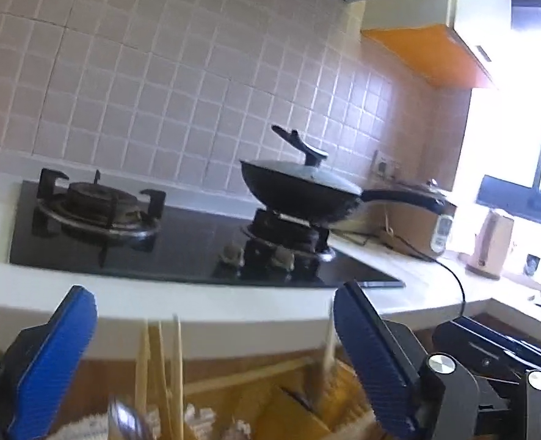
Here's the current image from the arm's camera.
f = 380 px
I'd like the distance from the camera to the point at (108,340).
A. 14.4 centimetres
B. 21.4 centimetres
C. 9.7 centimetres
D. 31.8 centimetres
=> D.
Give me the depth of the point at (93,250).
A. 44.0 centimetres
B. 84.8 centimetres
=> A.
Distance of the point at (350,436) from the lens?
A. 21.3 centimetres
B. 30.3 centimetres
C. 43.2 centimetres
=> A.
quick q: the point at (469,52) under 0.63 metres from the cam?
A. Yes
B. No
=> B.
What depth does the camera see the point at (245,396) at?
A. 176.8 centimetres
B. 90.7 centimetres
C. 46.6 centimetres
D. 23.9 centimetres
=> D.
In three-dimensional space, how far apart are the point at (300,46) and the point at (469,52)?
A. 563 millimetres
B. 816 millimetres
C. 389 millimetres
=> A.
